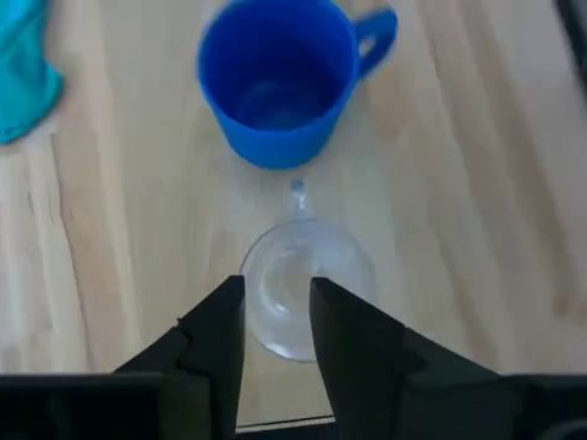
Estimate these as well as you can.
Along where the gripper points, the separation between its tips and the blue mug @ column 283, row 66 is 19 cm.
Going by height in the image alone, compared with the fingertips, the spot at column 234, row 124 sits higher.
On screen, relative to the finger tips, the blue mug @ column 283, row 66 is higher.
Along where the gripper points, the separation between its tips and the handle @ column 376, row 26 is 16 cm.
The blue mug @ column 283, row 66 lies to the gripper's right.
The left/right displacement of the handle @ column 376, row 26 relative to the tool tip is 7 cm to the right.
